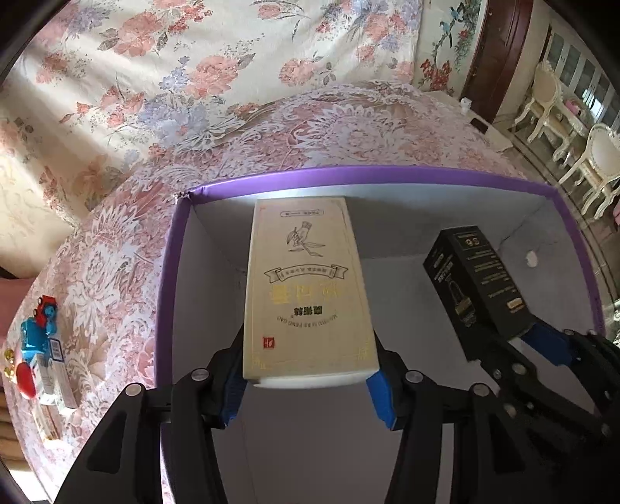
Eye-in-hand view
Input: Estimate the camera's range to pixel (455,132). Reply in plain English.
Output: The camera is separated from pixel (455,132) by 304 mm.
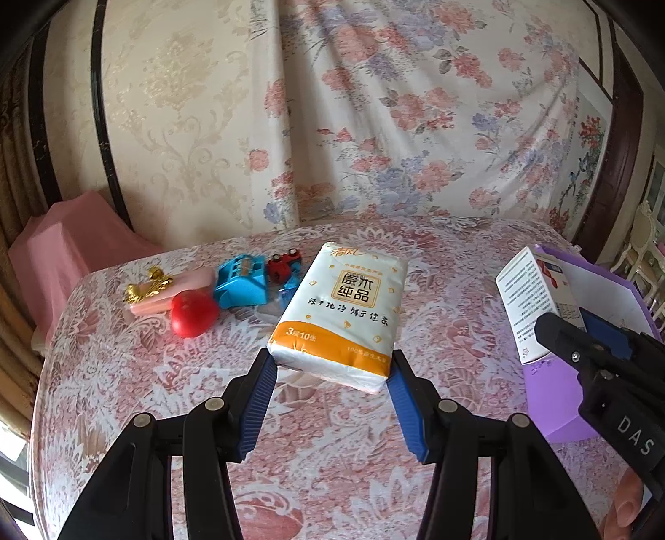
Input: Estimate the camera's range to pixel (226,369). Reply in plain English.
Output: The camera is separated from pixel (226,369) by 268 mm.
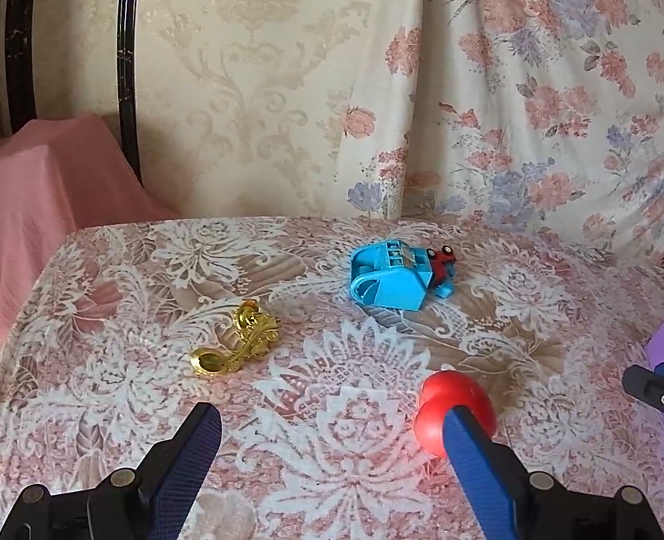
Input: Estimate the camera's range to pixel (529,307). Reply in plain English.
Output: The camera is separated from pixel (529,307) by 385 mm.
